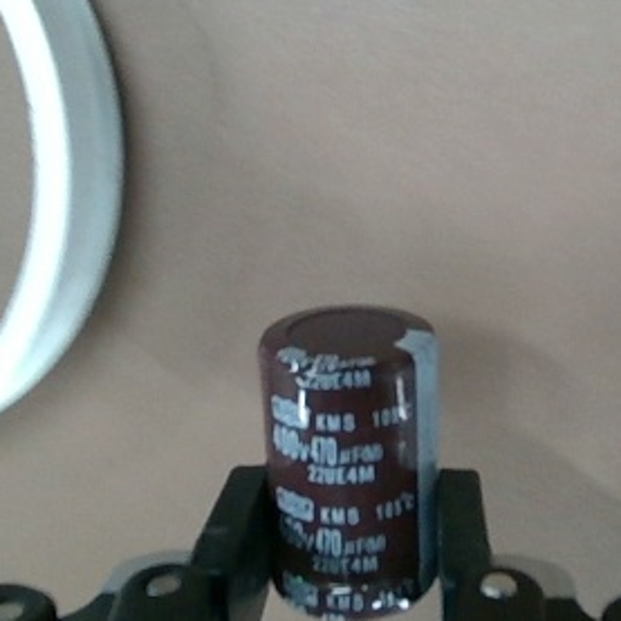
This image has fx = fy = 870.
- gripper aperture needed for the dark maroon capacitor? Round it. Tell me briefly.
- Best guess: 0.03 meters.
- How much length does the dark maroon capacitor have? Round it. Tell me briefly.
- That's around 0.05 meters.
- Camera distance of the dark maroon capacitor? Round it. Tell me briefly.
- The dark maroon capacitor sits about 0.14 meters away.
